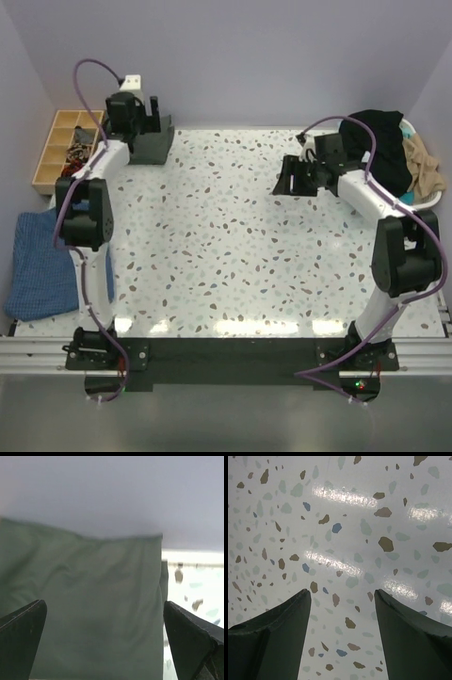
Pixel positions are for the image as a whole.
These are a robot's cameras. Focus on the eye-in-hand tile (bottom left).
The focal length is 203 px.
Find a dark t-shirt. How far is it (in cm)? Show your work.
Location: (81, 602)
Edges: (66, 679), (81, 536)
Size in pixels = √((81 - 66)² + (679 - 536)²) = 144 px
Physical size ≈ 19.0 cm
Distance from the camera = focal length × physical size / size in pixels = 203 × 19.0 / 144 = 26.8 cm
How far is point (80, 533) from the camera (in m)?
0.294
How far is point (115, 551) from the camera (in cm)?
29.5
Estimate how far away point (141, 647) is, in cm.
23.6
